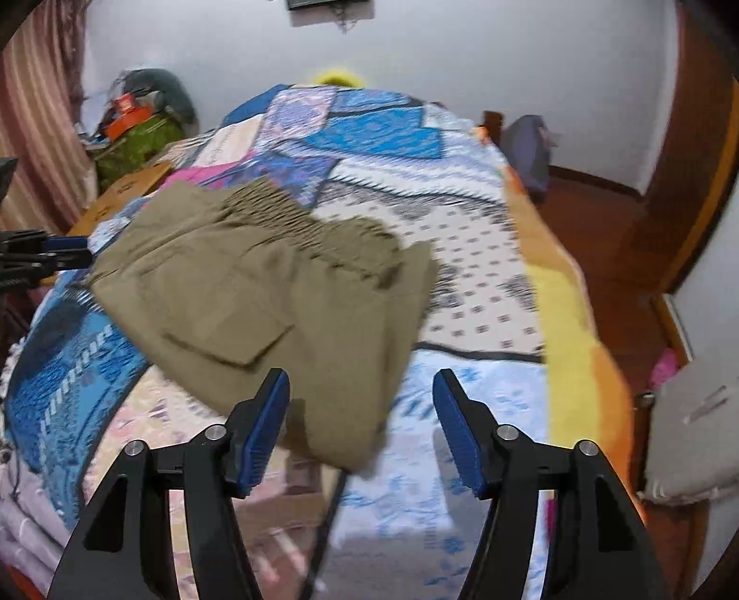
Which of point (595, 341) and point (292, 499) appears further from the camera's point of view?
point (595, 341)

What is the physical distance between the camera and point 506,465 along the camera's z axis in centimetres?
6.1

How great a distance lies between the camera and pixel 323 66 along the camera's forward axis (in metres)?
1.138

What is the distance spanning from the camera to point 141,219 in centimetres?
25.4

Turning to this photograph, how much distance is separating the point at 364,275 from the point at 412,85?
149.1 centimetres

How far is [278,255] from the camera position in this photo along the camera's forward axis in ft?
0.667

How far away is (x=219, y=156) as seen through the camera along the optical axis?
57.7 centimetres

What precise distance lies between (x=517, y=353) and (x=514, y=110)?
1.643 meters

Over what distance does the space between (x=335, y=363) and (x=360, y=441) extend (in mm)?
46

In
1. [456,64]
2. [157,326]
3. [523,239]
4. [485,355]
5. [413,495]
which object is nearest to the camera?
[413,495]

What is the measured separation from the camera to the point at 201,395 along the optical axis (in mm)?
134

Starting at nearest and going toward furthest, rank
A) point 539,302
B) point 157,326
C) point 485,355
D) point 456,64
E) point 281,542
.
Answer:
point 281,542, point 157,326, point 485,355, point 539,302, point 456,64

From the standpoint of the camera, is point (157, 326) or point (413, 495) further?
point (157, 326)

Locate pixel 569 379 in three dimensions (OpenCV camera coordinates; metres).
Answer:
(0.153, 0.059, 0.178)

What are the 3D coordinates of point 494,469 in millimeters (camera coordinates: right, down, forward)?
(33, 43, 61)

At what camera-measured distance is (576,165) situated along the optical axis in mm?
1386

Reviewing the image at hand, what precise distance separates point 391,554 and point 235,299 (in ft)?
0.569

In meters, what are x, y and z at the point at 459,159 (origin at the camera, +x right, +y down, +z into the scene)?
(0.133, -0.207, 0.382)

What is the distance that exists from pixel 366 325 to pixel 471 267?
12.9 centimetres

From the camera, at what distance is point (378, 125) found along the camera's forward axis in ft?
1.636

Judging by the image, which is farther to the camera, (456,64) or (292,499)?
(456,64)

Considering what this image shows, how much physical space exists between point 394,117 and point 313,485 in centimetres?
61.9

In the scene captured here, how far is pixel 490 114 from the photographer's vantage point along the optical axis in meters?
0.774
